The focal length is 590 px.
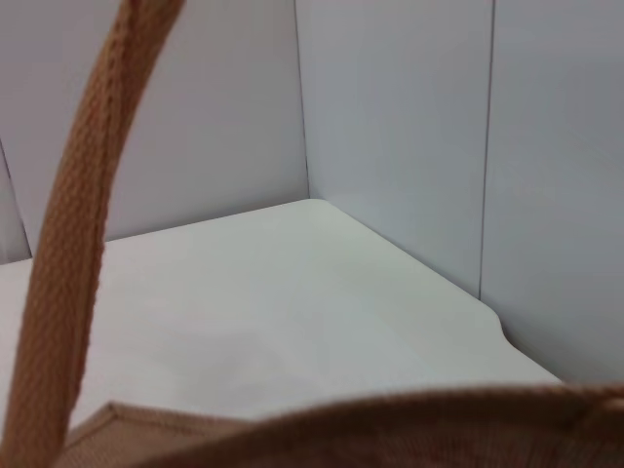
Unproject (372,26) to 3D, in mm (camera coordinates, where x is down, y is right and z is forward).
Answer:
(-218, 57, 621)

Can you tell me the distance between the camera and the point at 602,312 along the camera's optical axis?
1.392 ft

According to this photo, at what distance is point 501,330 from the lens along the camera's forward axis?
511mm

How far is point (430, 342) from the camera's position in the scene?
49.7 centimetres

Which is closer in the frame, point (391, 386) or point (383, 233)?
point (391, 386)

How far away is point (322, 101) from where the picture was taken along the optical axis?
2.573 feet

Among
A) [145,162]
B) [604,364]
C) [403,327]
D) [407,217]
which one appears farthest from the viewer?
[145,162]

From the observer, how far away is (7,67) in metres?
0.671

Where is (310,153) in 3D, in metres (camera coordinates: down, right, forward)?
(-0.120, -0.012, 0.864)

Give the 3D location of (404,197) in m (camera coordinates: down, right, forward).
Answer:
(-0.041, 0.092, 0.637)

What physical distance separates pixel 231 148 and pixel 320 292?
312mm

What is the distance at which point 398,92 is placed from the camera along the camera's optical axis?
1.982ft

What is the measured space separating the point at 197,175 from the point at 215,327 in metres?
0.321

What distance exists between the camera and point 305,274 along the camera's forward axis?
0.640 m

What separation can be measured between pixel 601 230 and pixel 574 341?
0.315 ft

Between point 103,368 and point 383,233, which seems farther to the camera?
point 383,233

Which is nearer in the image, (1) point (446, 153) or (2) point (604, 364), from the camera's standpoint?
(2) point (604, 364)

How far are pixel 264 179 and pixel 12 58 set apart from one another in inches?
13.74

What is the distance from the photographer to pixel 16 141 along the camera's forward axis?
2.298 ft

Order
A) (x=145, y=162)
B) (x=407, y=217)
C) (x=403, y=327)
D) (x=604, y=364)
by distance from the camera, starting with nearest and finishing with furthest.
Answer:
(x=604, y=364), (x=403, y=327), (x=407, y=217), (x=145, y=162)

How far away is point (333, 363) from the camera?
48.1 centimetres

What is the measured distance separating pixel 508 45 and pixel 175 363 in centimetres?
36.7

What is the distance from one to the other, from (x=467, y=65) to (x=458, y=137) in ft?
0.206
